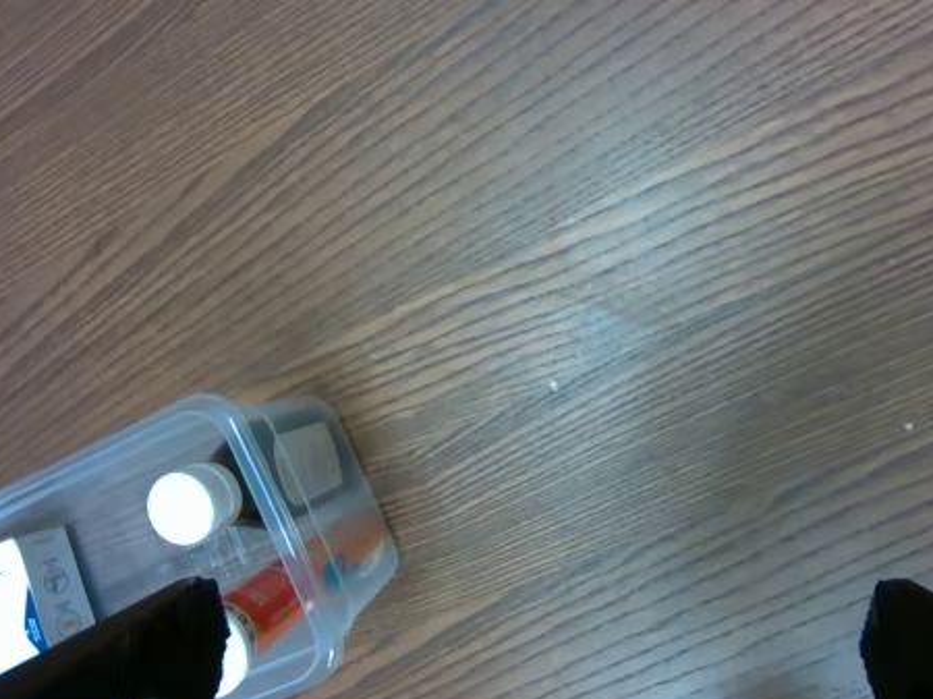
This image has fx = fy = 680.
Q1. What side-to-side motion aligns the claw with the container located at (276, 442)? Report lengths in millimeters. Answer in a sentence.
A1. To be in line with the container located at (276, 442), the fingertips should slide 119 millimeters left.

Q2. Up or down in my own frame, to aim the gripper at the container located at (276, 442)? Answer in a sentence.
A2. To aim directly at the container located at (276, 442), the end effector must shift, in its own frame, down.

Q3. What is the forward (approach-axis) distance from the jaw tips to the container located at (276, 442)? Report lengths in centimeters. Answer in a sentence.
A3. The forward offset of the container located at (276, 442) from the gripper's fingertips along the gripper's axis is 19.1 centimeters.

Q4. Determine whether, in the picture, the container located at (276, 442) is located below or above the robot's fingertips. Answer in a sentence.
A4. In the picture, the container located at (276, 442) is above the robot's fingertips.

